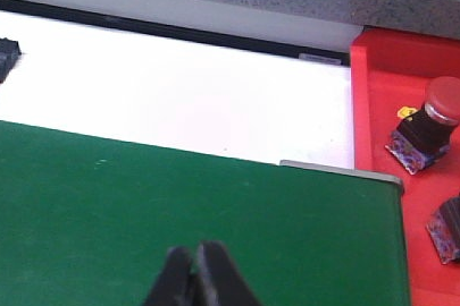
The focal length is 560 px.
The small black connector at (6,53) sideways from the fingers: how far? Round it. Left by 16 centimetres
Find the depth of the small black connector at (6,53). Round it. 47 centimetres
